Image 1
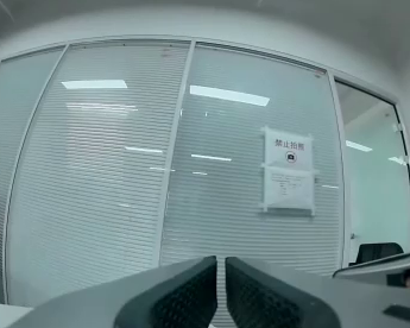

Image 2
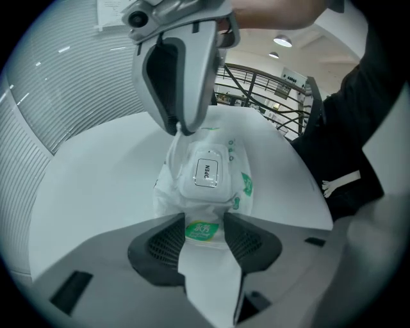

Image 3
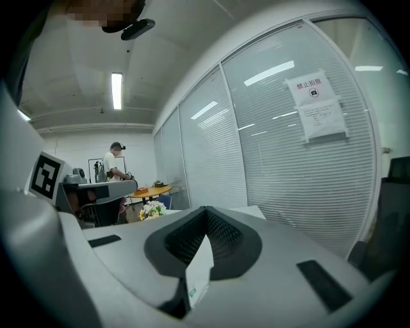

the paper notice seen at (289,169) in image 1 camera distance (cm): 99.0
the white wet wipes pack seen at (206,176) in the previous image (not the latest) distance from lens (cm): 12.5
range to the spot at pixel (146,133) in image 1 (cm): 104.7
